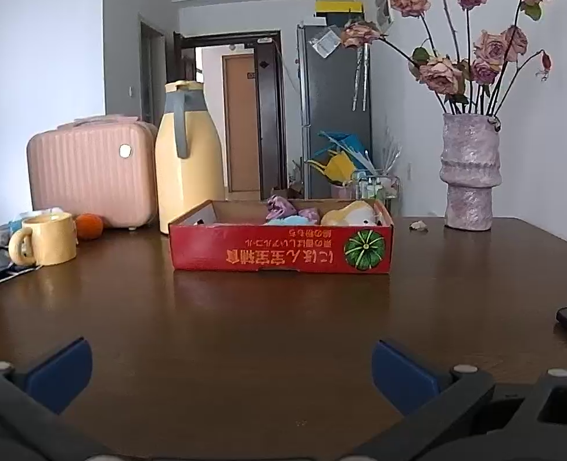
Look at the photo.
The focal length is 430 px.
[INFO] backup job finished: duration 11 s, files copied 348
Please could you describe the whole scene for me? A shallow red box holding a few soft-looking, colourful items sits on a dark brown table, with a pale yellow jug, a yellow mug and a pink suitcase to the left and a vase of roses to the right. Behind the table are a grey fridge and an open doorway. Two dark blue gripper pads show at the bottom of the view.
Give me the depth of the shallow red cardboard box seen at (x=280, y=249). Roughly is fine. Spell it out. Sixty centimetres.
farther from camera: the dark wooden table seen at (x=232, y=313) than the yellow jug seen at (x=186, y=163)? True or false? False.
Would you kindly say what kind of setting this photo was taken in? Indoors, in a home
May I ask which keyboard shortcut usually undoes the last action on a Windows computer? Ctrl+Z
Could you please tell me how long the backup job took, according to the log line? The backup job took 11 s.
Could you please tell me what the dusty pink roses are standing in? The roses are standing in a textured, pale pinkish vase.
